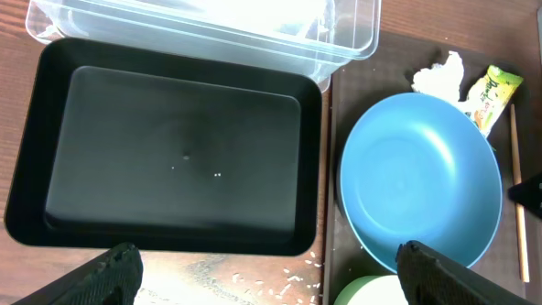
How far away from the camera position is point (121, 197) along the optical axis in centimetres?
29.3

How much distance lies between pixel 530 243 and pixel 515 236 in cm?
2.5

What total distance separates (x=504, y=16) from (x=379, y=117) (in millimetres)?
310

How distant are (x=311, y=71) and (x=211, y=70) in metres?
0.105

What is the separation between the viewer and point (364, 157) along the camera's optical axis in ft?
1.167

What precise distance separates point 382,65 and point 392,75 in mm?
19

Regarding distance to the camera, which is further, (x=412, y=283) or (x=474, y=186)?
(x=474, y=186)

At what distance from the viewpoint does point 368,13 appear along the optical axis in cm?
28.1

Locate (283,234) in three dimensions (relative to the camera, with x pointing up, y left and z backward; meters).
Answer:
(-0.090, -0.013, -0.324)

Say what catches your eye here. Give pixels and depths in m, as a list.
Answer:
- black tray (27,171): 0.254 m

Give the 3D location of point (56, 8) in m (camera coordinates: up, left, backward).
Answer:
(0.124, 0.186, -0.252)

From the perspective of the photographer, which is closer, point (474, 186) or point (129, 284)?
point (129, 284)

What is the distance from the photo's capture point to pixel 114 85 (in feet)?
1.007

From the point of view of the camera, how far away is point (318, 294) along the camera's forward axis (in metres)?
0.324

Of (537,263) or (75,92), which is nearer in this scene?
(75,92)

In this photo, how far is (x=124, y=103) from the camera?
30.7 cm

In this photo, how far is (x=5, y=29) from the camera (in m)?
0.295

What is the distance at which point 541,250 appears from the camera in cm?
40.1
